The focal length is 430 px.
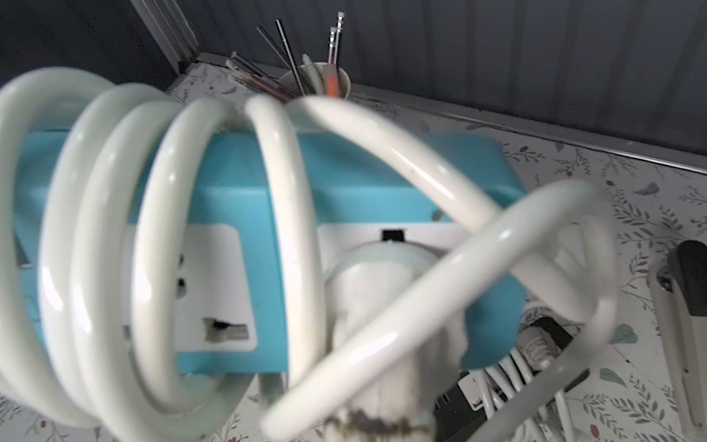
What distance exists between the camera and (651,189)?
44.6cm

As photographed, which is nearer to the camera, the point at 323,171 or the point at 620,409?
the point at 323,171

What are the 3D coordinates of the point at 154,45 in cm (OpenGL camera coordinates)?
(-34.7, 28.8, -78.9)

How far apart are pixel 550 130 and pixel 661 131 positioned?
12.2 cm

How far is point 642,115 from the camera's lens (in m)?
0.47

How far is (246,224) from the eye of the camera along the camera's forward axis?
85mm

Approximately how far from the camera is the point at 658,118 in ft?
1.53

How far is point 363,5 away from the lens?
1.842 feet

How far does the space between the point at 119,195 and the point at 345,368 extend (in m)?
0.05

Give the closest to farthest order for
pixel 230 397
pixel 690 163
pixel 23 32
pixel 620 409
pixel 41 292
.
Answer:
pixel 41 292 → pixel 230 397 → pixel 620 409 → pixel 690 163 → pixel 23 32

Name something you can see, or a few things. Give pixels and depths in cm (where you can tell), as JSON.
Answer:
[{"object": "stapler", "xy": [695, 333], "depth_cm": 32.3}, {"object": "cord", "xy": [109, 255]}]

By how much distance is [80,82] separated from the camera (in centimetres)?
9.7

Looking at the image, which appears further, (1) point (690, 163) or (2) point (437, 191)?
(1) point (690, 163)

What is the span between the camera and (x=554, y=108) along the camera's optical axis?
52.8 centimetres

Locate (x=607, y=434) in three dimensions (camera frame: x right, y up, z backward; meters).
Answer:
(0.216, -0.168, -0.341)

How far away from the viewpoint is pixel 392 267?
76 mm
